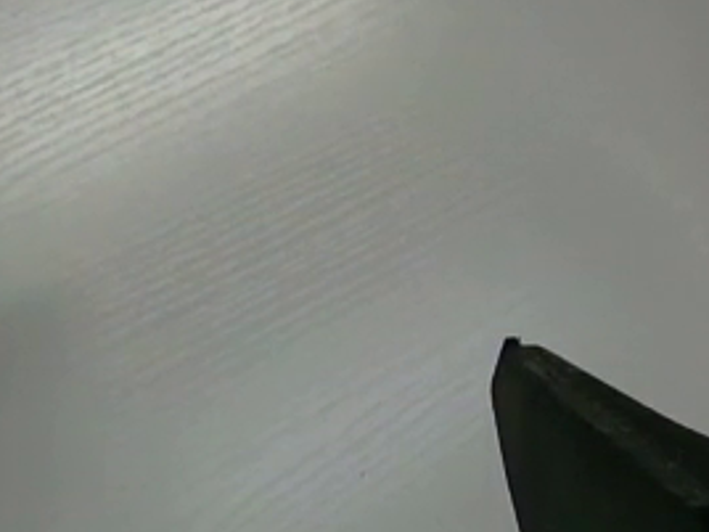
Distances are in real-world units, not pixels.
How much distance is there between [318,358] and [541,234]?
0.092 metres

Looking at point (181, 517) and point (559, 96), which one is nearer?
point (181, 517)

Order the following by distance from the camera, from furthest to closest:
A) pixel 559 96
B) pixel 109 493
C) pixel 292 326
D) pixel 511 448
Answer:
pixel 559 96 → pixel 292 326 → pixel 109 493 → pixel 511 448

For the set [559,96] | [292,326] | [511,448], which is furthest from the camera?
[559,96]

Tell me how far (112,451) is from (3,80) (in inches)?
4.32

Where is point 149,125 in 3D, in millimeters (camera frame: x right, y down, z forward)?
(-59, -40, 293)

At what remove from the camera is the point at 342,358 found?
33.0 cm

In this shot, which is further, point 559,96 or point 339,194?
point 559,96

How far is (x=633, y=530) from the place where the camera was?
101 millimetres

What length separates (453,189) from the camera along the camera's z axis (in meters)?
0.345

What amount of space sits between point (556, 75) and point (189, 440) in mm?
174

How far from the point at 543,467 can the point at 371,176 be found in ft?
0.679

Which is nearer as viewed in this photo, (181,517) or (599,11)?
(181,517)

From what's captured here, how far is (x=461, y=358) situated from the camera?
35.2 cm

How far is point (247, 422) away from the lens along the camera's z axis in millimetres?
316

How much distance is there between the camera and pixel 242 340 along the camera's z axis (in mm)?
313

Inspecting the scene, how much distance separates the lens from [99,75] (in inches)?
11.19

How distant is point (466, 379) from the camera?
0.354 metres

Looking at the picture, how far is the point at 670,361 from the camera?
1.303ft

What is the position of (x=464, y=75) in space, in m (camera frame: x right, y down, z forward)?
(0.035, -0.062, 0.342)

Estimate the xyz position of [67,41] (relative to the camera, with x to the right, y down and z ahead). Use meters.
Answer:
(-0.080, -0.062, 0.279)

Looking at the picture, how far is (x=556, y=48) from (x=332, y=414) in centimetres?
14.5
